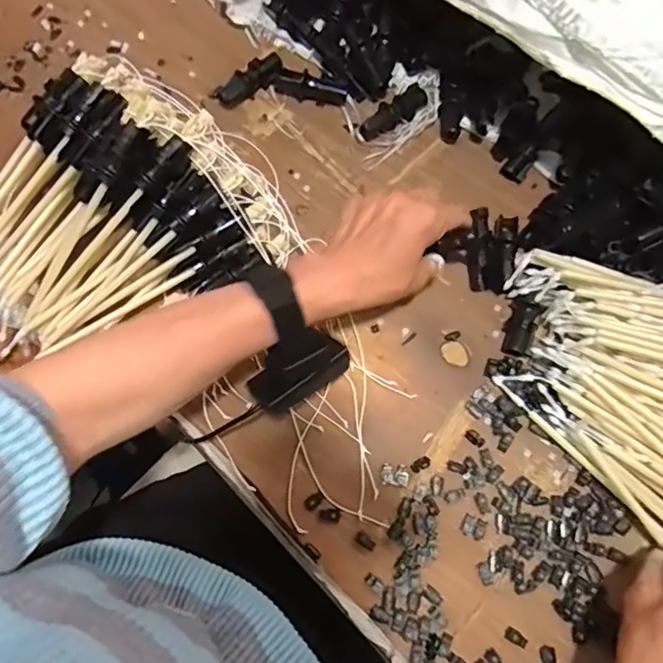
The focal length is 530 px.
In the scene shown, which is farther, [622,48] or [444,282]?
[444,282]

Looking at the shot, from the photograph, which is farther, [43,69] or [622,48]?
[43,69]

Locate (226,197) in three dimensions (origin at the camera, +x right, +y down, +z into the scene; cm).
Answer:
(-8.0, -10.2, 40.4)

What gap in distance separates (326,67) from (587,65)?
0.739 feet

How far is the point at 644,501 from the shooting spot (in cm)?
37.7

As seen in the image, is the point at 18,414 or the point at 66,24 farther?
the point at 66,24

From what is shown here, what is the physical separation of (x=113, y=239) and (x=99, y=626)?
28.5 cm

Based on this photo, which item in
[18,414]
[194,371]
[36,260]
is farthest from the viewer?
[36,260]

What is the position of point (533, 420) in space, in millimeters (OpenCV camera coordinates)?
(158, 70, 410)

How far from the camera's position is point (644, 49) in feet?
1.064

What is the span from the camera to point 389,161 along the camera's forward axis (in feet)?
1.561

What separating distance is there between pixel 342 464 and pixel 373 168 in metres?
0.259

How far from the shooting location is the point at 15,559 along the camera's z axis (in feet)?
0.807

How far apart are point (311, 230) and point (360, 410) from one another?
162 millimetres

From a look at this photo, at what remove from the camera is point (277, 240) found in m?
0.444

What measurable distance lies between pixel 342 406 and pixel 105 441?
178mm

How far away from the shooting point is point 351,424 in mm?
413

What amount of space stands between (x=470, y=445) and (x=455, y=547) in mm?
75

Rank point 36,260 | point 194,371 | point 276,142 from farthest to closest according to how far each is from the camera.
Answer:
point 276,142 → point 36,260 → point 194,371

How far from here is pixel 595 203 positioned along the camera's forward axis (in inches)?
15.47

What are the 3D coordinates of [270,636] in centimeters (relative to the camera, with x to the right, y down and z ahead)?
(-4.0, 20.0, 34.5)

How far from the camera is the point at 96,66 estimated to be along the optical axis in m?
0.452

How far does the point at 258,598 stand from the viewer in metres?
0.358
